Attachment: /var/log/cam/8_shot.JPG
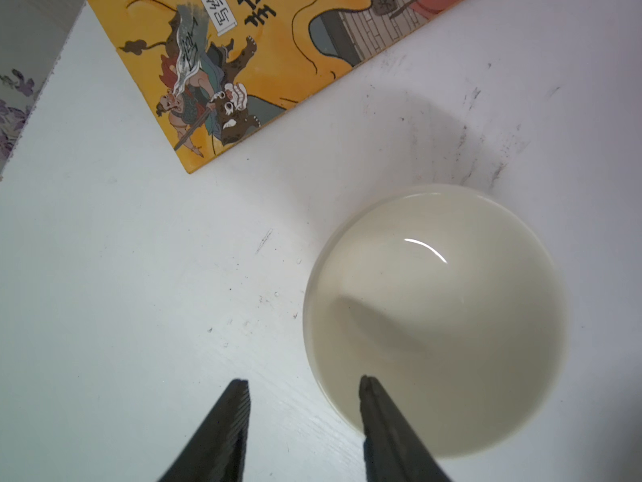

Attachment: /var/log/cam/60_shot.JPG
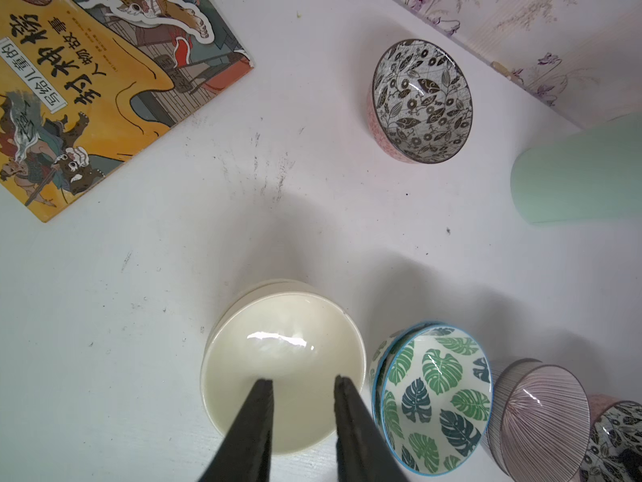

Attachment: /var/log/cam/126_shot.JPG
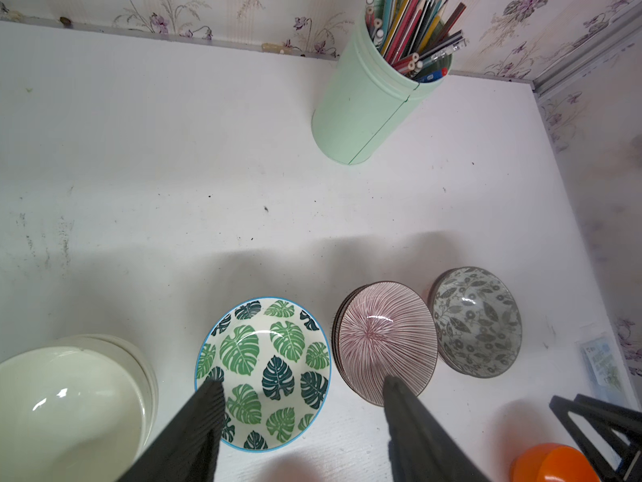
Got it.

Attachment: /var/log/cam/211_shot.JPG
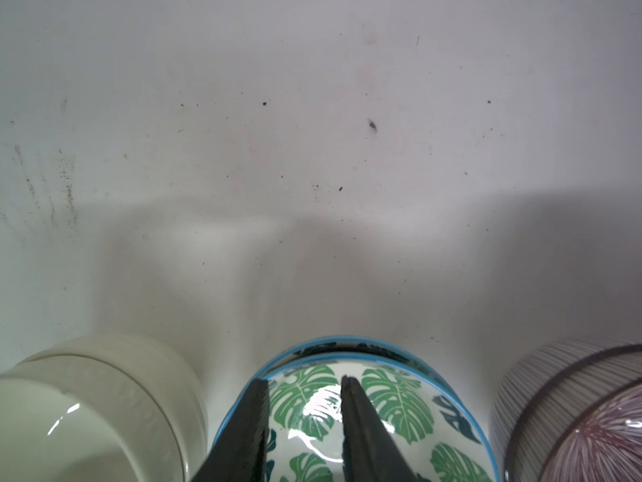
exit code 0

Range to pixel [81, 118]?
175 millimetres.
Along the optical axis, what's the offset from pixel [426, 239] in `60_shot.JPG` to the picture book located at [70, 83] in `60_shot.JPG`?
-124 millimetres.
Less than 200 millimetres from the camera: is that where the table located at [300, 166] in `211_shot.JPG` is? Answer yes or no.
Yes.
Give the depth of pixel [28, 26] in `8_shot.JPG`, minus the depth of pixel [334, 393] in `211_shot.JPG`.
37 millimetres.
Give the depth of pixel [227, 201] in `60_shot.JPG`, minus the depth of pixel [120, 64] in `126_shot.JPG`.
-60 millimetres.
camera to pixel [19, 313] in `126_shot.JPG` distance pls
240 millimetres.
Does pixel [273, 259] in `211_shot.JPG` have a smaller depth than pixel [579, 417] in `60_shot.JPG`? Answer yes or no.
Yes.
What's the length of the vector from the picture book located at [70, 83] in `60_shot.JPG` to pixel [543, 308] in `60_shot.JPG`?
583 millimetres.
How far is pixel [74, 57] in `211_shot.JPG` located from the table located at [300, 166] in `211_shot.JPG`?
171 millimetres.
